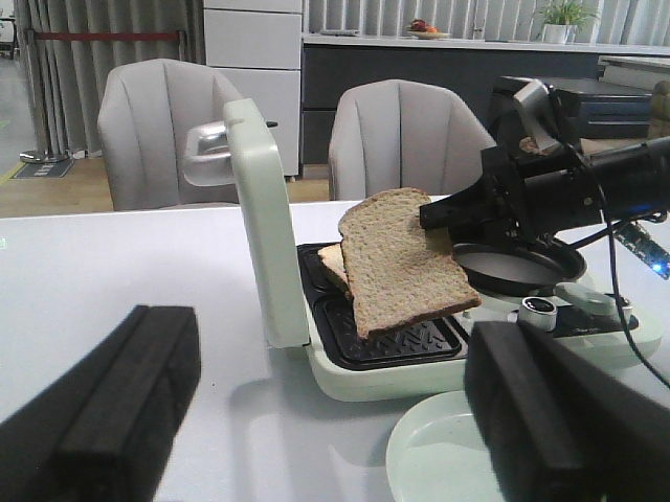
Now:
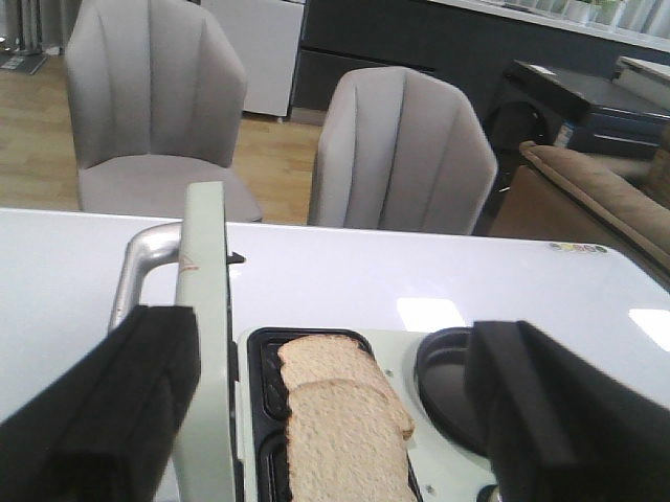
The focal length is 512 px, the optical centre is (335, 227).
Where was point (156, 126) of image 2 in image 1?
[183, 177]
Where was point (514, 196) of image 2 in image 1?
hidden
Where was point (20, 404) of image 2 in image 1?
[108, 322]
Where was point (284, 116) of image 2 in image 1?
[296, 175]
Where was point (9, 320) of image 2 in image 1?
[89, 276]
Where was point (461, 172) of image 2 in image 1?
[465, 159]
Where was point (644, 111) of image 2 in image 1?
[631, 94]
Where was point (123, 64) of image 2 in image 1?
[148, 124]
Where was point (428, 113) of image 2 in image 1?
[425, 113]
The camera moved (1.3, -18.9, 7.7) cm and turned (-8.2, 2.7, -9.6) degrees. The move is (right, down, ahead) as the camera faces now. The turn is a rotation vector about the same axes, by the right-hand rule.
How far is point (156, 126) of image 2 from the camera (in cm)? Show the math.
In image 1: (183, 177)
Lens distortion: small
With the camera's turn undone = (183, 177) rotated by (8.2, -2.7, 9.6) degrees = (169, 72)
Parallax in y = 72 - 126 = -54 px
Pixels from centre = 72 - 227 = -155 px
Depth = (focal length × move down - pixels from centre × move ahead) / parallax = (512 × (-18.9) - (-155) × 7.7) / (-54) = (-9676.8 - (-1193.5)) / (-54) = -8483.3 / (-54) = 157.1 cm
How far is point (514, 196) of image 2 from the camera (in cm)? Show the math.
In image 1: hidden, so can't triangulate
Estimated depth ≈ 187.5 cm
